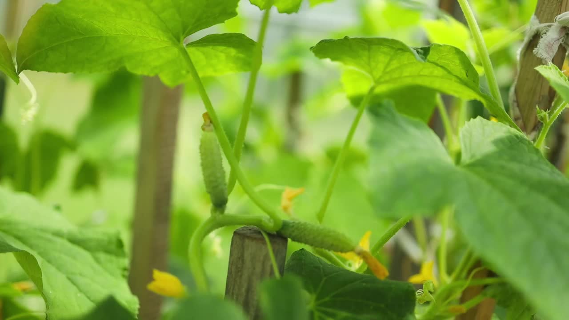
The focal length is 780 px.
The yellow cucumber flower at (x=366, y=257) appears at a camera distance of 42 cm.
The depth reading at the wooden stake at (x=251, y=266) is 40 cm.
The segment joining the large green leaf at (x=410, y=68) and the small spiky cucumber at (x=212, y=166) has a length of 14 cm.
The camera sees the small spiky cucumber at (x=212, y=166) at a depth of 41 cm.
